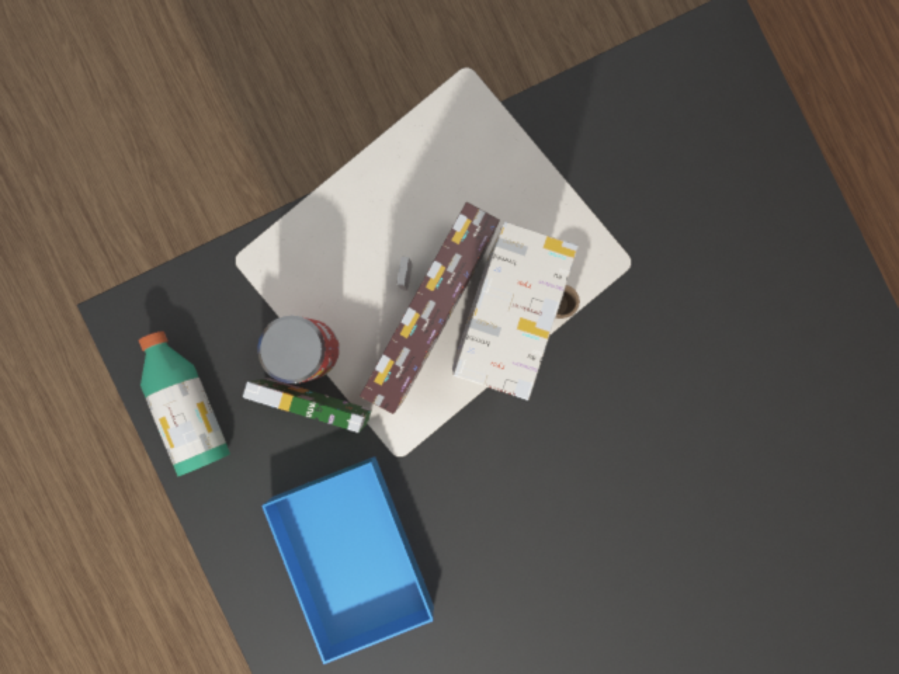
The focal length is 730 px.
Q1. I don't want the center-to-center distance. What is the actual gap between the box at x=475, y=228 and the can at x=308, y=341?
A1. approx. 5.6 centimeters

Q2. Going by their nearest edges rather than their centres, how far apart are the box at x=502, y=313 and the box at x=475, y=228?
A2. approx. 0.6 centimeters

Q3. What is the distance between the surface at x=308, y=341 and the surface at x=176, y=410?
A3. approx. 18.5 centimeters

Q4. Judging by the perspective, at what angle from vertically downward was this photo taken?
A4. approx. 1 degree

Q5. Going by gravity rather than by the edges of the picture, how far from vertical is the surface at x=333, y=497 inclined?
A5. approx. 90 degrees

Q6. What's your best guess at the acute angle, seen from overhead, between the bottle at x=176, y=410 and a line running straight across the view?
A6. approx. 67 degrees

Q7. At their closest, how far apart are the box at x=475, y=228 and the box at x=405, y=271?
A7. approx. 2.2 centimeters

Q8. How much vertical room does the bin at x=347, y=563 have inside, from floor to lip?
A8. approx. 4.5 centimeters

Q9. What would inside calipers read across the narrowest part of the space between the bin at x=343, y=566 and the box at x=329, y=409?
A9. approx. 4.2 centimeters

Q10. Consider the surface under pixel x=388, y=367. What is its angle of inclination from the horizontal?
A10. approx. 0 degrees

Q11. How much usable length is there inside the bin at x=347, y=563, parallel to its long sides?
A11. approx. 19.3 centimeters

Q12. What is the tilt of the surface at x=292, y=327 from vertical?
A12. approx. 90 degrees

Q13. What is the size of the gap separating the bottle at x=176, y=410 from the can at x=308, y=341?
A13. approx. 9.4 centimeters

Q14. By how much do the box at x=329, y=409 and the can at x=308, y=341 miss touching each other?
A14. approx. 1.2 centimeters

